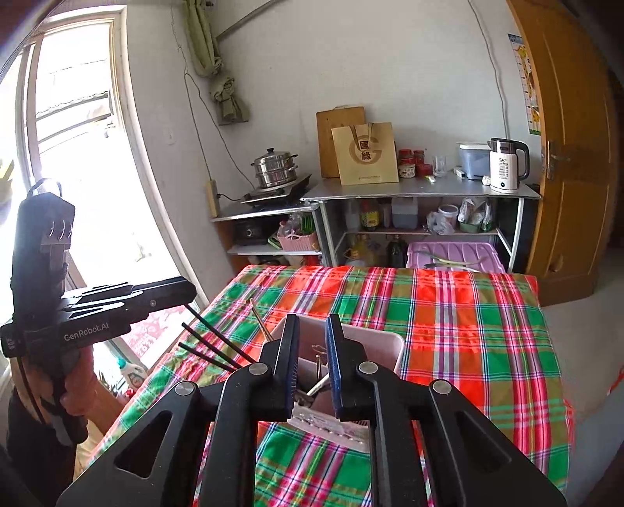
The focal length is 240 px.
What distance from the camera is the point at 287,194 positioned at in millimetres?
1200

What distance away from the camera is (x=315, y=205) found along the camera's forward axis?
3.780 feet

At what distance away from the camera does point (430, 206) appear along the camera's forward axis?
1.32m

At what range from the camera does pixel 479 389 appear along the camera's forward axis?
24.7cm

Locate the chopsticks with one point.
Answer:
[221,353]

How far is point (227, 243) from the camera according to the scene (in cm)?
157.2

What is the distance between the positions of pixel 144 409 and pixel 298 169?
156.9 centimetres

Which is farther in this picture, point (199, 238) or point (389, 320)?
point (199, 238)

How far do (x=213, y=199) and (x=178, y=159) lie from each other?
0.35 m

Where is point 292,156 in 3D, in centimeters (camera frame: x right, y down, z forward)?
(-10.3, -61.4, 130.2)

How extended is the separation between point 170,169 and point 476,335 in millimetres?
1490

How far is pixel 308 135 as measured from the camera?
1.41m

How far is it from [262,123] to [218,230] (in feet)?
2.63

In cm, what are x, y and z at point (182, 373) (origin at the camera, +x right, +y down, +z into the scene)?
(-25.7, 22.5, 39.5)

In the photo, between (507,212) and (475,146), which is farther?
(507,212)

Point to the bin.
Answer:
(394, 351)

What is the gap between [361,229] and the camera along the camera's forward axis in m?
1.47

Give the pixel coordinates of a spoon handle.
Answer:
(318, 386)

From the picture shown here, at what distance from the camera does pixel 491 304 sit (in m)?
0.37
